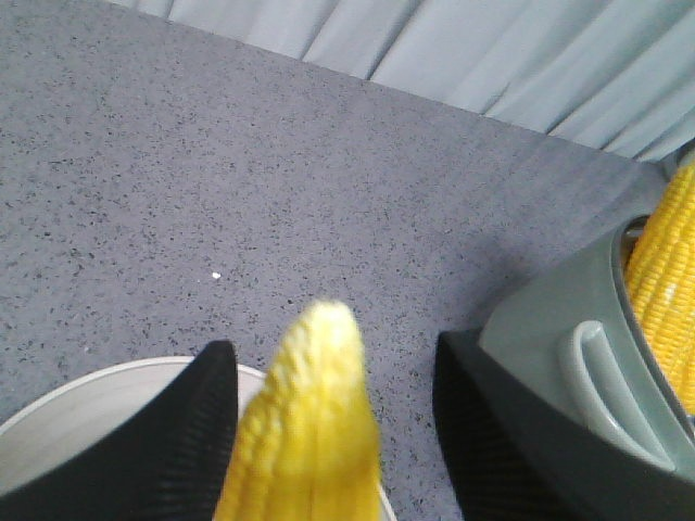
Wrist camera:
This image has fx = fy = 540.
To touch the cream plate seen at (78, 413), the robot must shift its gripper ten centimetres left, eight centimetres down and eight centimetres forward.
